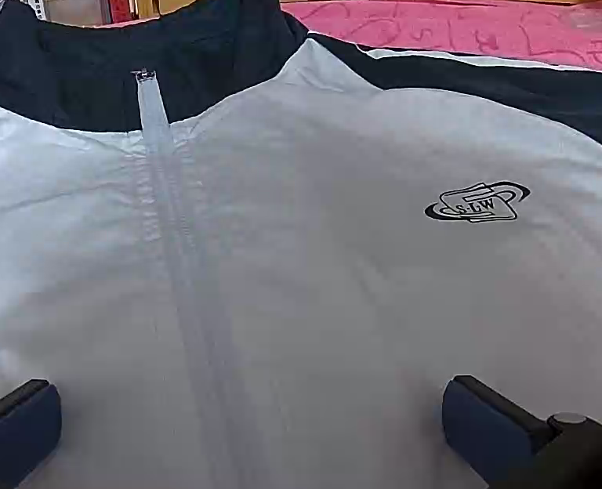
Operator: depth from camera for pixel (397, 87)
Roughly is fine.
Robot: 29 cm.
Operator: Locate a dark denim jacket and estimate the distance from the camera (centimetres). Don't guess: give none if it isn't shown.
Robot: none
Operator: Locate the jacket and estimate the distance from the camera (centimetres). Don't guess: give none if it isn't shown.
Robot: (297, 243), 20 cm
